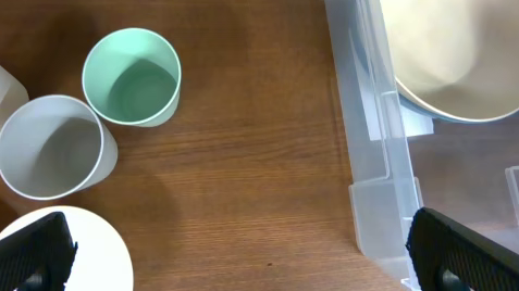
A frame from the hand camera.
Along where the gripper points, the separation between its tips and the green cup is 25.2cm.
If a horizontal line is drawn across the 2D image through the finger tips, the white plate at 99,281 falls below it.
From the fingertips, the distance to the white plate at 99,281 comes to 27.4cm.
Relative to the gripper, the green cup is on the left.
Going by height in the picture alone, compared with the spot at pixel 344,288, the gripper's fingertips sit higher.
